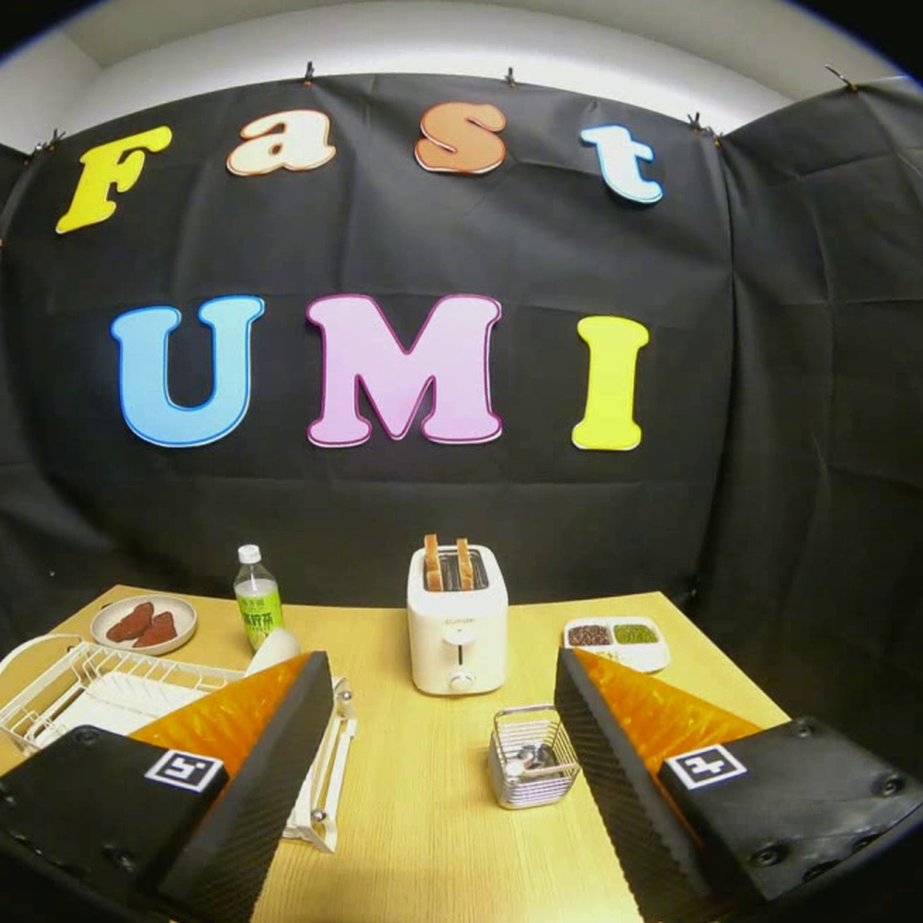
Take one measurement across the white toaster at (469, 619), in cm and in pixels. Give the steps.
Actual size ≈ 11.6 cm
Endpoints: (408, 623), (507, 618)
Apparent size = √((507 − 408)² + (623 − 618)²) = 99 px
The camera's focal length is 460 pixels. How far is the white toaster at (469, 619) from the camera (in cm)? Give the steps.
Distance from the camera = focal length × actual size ÷ apparent size = 460 × 11.6 ÷ 99 = 53.9 cm
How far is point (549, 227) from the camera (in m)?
0.82
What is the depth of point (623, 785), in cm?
7.1
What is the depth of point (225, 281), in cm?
72.3
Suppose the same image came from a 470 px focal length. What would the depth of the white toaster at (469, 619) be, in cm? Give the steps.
Distance from the camera = focal length × actual size ÷ apparent size = 470 × 11.6 ÷ 99 = 55.1 cm
